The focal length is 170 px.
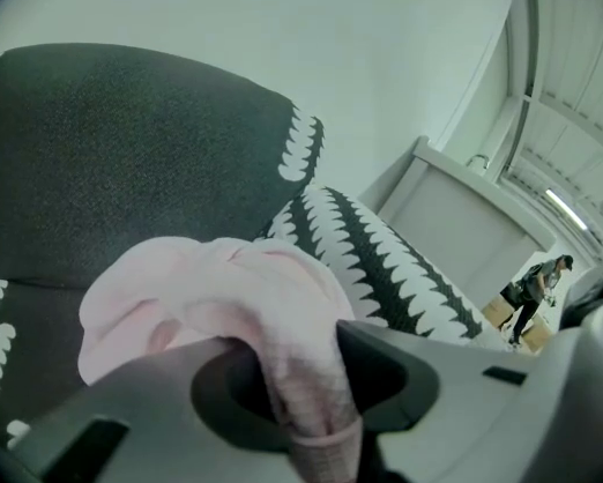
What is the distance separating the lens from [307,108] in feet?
0.832

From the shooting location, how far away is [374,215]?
223 mm

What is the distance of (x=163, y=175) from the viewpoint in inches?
5.72

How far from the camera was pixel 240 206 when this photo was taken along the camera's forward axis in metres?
0.207

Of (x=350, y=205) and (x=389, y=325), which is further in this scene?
(x=350, y=205)

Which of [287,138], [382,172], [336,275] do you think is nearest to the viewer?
[336,275]

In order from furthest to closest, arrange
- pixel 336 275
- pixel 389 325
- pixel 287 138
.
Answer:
1. pixel 287 138
2. pixel 336 275
3. pixel 389 325

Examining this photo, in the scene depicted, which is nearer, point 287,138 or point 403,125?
point 287,138

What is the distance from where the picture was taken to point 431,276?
14.8 centimetres

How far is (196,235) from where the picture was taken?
19.1cm

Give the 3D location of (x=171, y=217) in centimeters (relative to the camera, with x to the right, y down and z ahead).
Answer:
(-14.0, -2.5, 16.6)

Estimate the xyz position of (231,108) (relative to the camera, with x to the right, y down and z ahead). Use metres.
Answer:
(-0.080, -0.147, 0.160)

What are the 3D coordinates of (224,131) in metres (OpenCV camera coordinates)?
(-0.085, -0.119, 0.164)

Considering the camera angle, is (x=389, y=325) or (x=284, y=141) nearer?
(x=389, y=325)

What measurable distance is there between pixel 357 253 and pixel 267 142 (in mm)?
168

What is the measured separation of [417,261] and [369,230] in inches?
2.53

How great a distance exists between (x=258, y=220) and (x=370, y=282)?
0.157 metres

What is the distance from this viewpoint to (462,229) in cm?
35.9

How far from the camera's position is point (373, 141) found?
0.362m

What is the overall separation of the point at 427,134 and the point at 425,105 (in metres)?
0.109

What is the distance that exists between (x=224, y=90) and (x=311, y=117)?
126mm

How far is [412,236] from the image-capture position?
0.467 m

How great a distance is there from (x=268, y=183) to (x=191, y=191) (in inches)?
3.62
